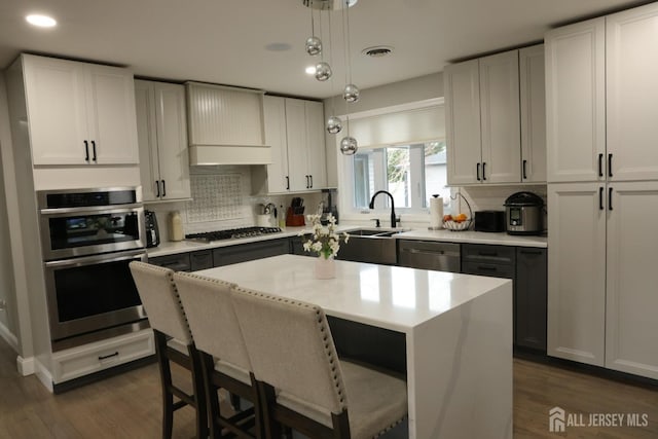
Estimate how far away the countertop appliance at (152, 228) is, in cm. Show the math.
Endpoints: (151, 210), (154, 247)
True size ≈ 32.2 cm
Size in pixels = √((154 - 151)² + (247 - 210)²) = 37 px
Focal length ≈ 450 px
Distance from the camera = focal length × true size / size in pixels = 450 × 32.2 / 37 = 391.6 cm
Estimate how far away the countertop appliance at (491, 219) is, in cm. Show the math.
Endpoints: (473, 221), (505, 221)
True size ≈ 27.2 cm
Size in pixels = 505 - 473 = 32 px
Distance from the camera = focal length × true size / size in pixels = 450 × 27.2 / 32 = 382.5 cm
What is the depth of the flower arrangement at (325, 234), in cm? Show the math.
Endpoints: (333, 215), (304, 251)
True size ≈ 24.5 cm
Size in pixels = √((333 - 304)² + (251 - 215)²) = 46 px
Distance from the camera = focal length × true size / size in pixels = 450 × 24.5 / 46 = 239.7 cm
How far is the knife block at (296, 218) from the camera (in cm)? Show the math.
Endpoints: (291, 206), (291, 227)
True size ≈ 23.9 cm
Size in pixels = 227 - 206 = 21 px
Distance from the camera = focal length × true size / size in pixels = 450 × 23.9 / 21 = 512.1 cm
